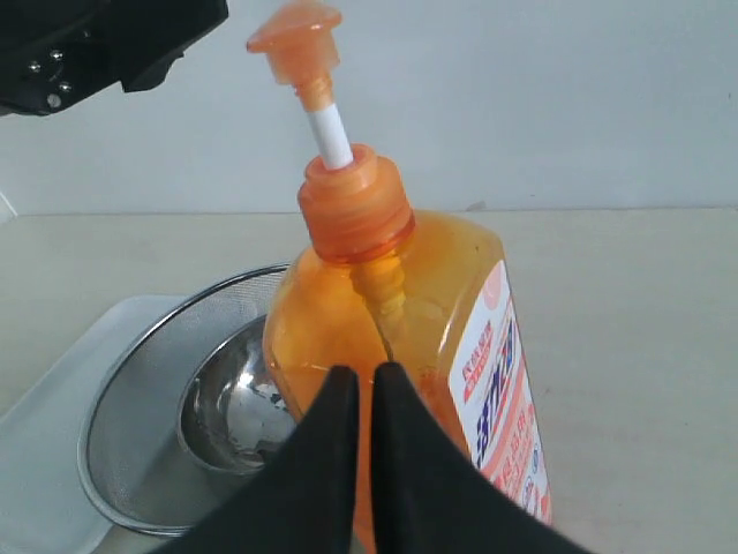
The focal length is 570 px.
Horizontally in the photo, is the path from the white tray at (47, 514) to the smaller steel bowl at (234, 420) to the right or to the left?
Right.
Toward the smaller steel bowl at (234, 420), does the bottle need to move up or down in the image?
Down.
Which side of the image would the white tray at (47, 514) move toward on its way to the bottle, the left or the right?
Right.
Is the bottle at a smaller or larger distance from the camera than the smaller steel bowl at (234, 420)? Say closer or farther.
Closer.
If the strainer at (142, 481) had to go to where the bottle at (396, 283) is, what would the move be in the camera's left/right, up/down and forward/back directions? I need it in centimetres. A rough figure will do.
17 centimetres to the right, then 15 centimetres up, then 23 centimetres back.
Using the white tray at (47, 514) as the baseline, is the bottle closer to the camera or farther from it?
Closer.
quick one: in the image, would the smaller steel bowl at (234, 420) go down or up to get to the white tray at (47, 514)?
Down.
